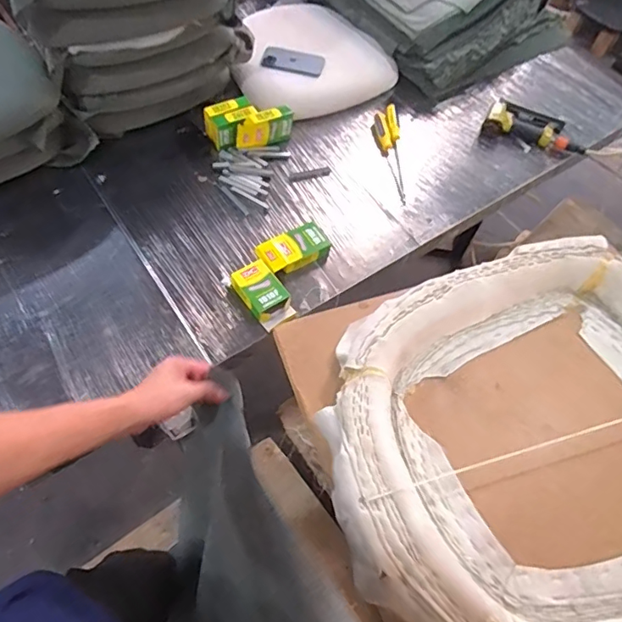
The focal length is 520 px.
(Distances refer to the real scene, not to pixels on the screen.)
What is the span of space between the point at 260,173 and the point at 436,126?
0.533m

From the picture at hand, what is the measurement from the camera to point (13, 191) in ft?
3.931

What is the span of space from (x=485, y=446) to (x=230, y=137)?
3.023ft

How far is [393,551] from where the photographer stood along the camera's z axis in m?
0.565

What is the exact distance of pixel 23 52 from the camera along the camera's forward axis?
1.016m

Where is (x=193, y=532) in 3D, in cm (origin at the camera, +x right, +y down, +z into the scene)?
(-18.0, 33.8, 77.3)

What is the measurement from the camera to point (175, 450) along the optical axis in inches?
60.89

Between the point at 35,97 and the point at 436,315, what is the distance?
95.1 cm

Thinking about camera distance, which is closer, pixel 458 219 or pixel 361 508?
pixel 361 508

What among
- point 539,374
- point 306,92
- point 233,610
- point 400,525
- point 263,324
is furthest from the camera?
point 306,92

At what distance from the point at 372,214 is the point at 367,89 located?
1.419 feet

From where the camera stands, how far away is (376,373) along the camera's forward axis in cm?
67.6

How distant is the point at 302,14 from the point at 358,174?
0.588 metres

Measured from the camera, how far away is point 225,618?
0.655 m

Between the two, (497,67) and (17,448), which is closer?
(17,448)

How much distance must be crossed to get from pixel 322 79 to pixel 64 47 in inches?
25.17

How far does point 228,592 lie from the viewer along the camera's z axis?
25.70 inches

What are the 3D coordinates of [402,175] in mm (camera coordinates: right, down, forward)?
(222, -332, 1305)

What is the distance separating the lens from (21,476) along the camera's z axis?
48.4cm

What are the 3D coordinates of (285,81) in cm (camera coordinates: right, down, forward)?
(-6.9, -59.3, 135.9)

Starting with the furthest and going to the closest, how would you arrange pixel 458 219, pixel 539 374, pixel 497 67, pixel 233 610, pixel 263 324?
pixel 497 67, pixel 458 219, pixel 263 324, pixel 539 374, pixel 233 610

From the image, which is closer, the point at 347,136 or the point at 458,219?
the point at 458,219

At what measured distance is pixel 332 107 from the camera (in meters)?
1.419
